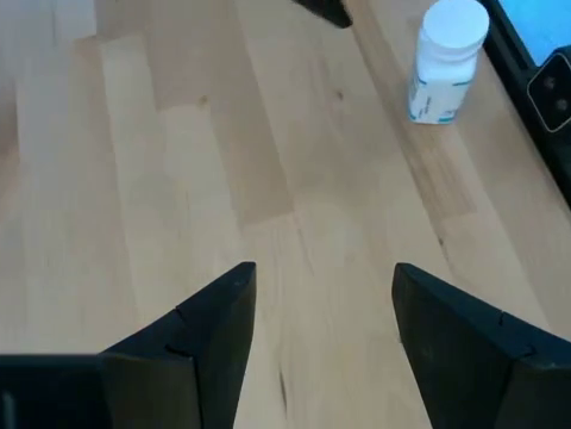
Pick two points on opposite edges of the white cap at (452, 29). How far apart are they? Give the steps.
Physical size ≈ 3.9 cm
Edge pixels: (421, 29), (488, 29)
Apparent size = 488 − 421 = 67 px
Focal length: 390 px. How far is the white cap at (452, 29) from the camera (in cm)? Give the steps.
Distance from the camera = focal length × physical size / apparent size = 390 × 3.9 / 67 = 22.7 cm
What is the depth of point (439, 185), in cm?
29.3
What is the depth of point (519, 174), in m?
0.289
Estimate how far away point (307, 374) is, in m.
0.268
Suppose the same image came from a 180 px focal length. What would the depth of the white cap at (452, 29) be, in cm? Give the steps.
Distance from the camera = focal length × physical size / apparent size = 180 × 3.9 / 67 = 10.5 cm
